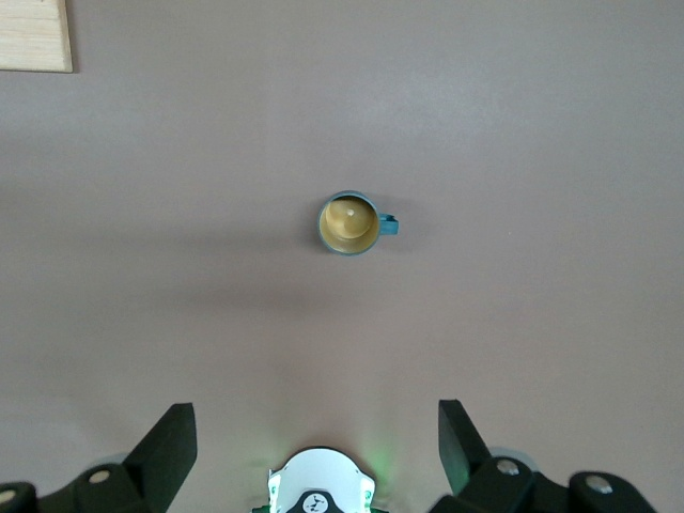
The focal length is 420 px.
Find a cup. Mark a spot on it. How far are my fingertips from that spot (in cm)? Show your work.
Where the fingertips would meet: pixel (317, 408), depth ≈ 16.4 cm
Cup: pixel (353, 224), depth ≈ 62.3 cm
Ahead = object depth - fingertip depth = 62.3 - 16.4 = 45.9 cm
Right of the fingertips ≈ 2.4 cm
Down from the fingertips ≈ -11.0 cm
Total distance = √(ahead² + right² + down²) = √(45.9² + 2.4² + (-11.0)²) = 47.3 cm
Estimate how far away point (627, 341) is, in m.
0.657
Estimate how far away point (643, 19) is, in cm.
54.8
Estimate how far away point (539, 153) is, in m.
0.594
